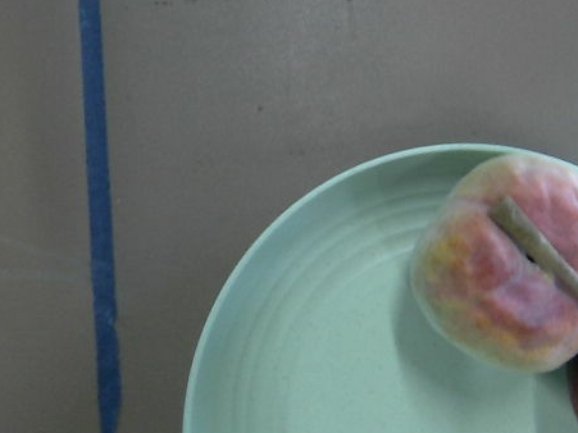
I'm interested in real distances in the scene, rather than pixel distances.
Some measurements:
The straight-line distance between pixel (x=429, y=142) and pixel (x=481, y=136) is 2.4 cm.
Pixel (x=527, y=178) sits 20.2 cm from the camera.
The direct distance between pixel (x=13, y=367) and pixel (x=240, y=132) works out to 14.1 cm.
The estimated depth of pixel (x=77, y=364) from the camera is 26.1 cm.
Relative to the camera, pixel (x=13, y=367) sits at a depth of 26.1 cm.
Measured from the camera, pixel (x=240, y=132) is 27.2 cm away.
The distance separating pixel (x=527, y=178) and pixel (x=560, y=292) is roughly 4.0 cm.
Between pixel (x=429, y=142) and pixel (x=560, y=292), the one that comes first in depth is pixel (x=560, y=292).
